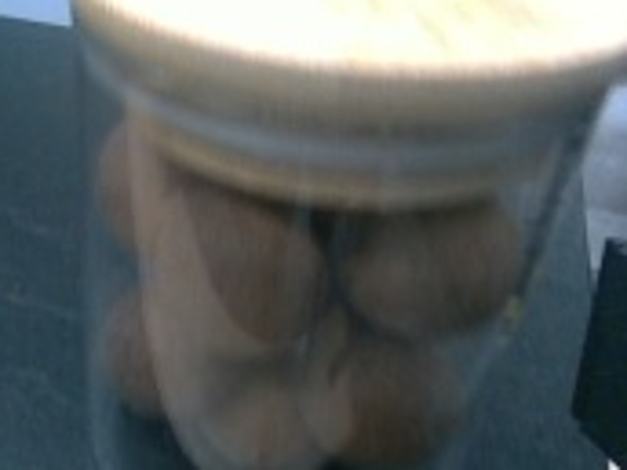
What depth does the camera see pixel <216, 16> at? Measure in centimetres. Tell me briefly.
Measured from the camera, pixel <216, 16> is 8.2 cm away.
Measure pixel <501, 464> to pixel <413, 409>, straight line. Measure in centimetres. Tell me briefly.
Pixel <501, 464> and pixel <413, 409> sit about 5.3 cm from each other.
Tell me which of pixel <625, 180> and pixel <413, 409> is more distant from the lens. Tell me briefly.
Ranking pixel <625, 180> and pixel <413, 409> by depth, the farther comes out as pixel <625, 180>.
